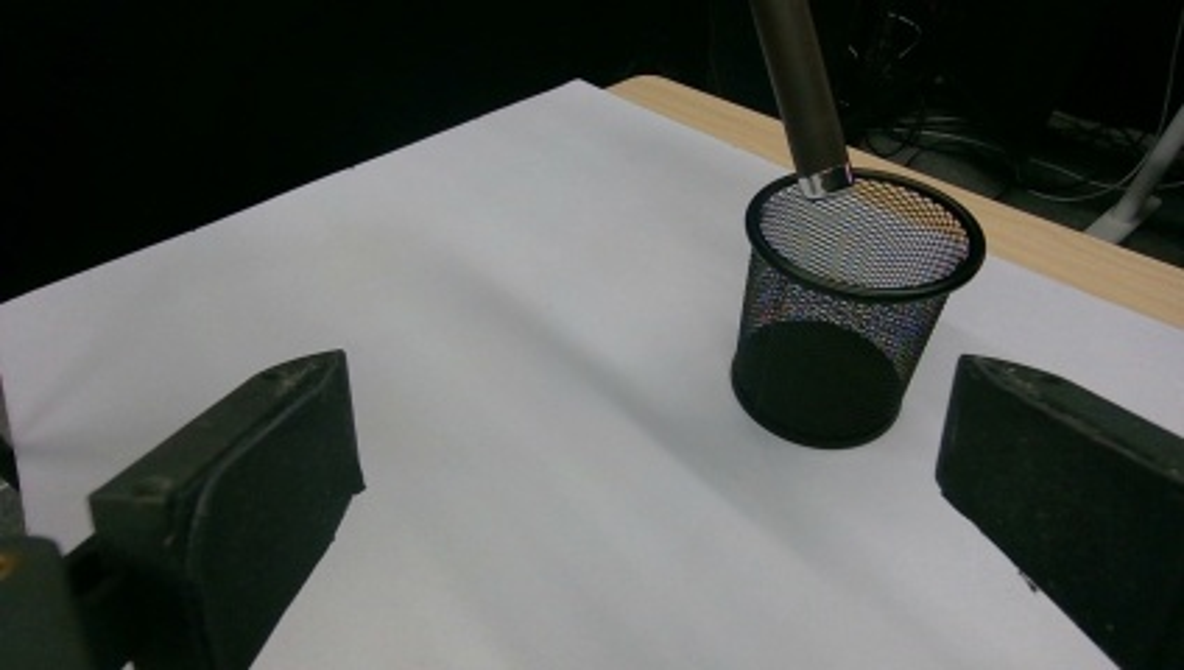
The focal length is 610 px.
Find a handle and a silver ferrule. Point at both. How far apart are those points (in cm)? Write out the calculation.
Handle: pixel (811, 143), depth: about 21.5 cm
Silver ferrule: pixel (833, 180), depth: about 21.8 cm
Difference across the image: about 1.5 cm
Depth difference = 21.8 - 21.5 = 0.3 cm
Total distance = sqrt(difference across the image^2 + depth difference^2) = sqrt(1.5^2 + 0.3^2) = 1.5 cm
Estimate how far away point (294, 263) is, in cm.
40.9
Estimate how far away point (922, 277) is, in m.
0.253
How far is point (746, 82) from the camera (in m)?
1.435
